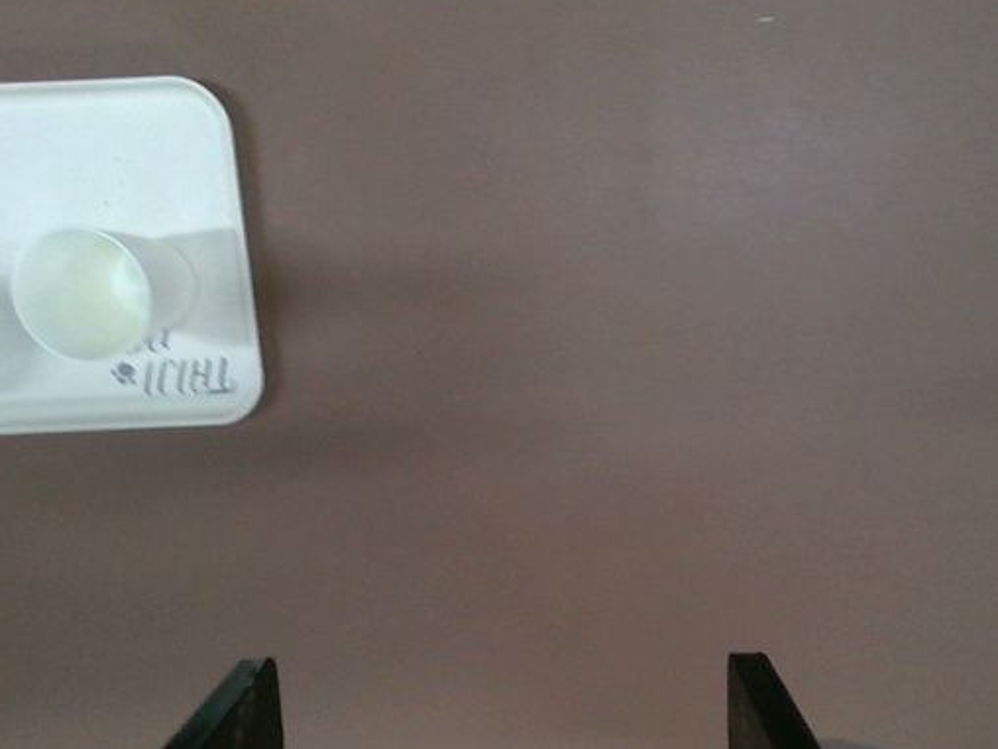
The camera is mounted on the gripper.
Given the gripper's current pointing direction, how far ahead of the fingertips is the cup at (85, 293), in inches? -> 12.2in
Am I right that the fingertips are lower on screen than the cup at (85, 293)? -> yes
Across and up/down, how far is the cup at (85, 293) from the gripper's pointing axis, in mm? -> left: 272mm, up: 85mm
